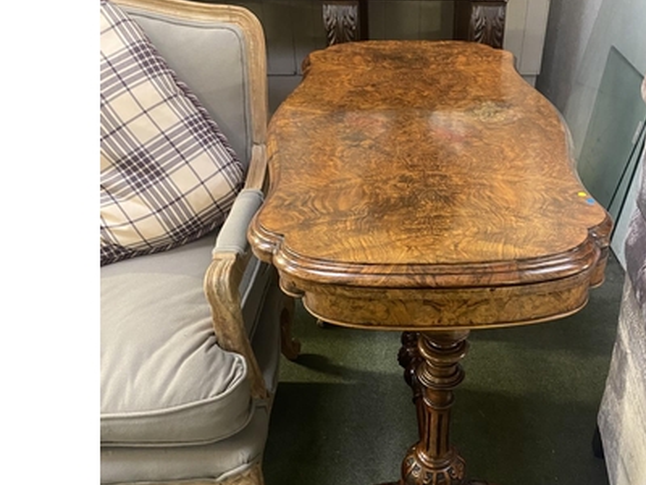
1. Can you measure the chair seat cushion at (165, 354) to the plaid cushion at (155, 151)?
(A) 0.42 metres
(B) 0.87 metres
A
